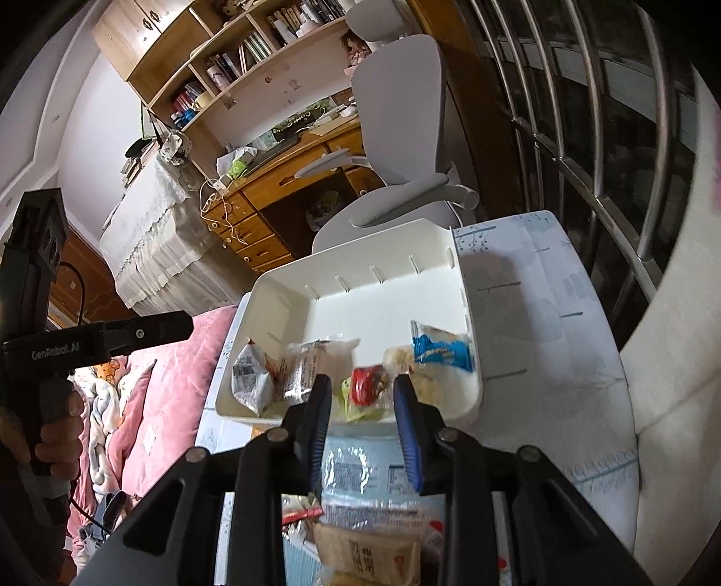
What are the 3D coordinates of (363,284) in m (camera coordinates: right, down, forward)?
(0.004, -0.042, 0.465)

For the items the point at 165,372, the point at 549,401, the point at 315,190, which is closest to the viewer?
the point at 549,401

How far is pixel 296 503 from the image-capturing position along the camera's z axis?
254mm

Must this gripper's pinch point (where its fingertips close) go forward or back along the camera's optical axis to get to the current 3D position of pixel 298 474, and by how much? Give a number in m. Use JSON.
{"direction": "back", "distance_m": 0.060}

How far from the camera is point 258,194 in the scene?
1.204 meters

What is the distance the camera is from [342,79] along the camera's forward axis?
3.691 ft

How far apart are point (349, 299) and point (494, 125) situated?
0.701 meters

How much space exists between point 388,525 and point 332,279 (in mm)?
375

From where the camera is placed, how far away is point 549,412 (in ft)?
0.749

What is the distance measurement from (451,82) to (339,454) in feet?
2.860

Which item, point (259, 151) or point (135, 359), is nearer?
point (135, 359)

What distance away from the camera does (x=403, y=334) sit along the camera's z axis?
38.2 cm

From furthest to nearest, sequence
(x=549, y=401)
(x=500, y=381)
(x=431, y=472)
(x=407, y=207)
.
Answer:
(x=407, y=207), (x=500, y=381), (x=549, y=401), (x=431, y=472)

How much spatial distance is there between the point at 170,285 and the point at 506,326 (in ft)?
6.845

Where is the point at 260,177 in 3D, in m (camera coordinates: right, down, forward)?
(-0.473, -0.615, 1.126)

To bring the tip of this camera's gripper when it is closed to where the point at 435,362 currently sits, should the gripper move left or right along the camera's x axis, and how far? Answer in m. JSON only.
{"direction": "right", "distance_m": 0.079}

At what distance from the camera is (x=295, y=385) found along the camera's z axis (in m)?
0.339

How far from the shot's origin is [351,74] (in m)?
1.044

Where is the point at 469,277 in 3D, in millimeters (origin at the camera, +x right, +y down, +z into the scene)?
(155, -45, 372)

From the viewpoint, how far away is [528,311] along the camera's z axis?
303mm

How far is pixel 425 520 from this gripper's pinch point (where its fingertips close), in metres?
0.193

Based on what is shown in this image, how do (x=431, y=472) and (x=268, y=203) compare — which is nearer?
(x=431, y=472)

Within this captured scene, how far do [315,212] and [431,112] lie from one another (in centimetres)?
125.4

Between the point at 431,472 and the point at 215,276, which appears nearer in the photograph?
the point at 431,472

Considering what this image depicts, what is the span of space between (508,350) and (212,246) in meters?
1.668

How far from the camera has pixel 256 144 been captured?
1.433m

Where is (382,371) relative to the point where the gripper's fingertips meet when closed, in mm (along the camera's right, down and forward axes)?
(23, 32, 170)
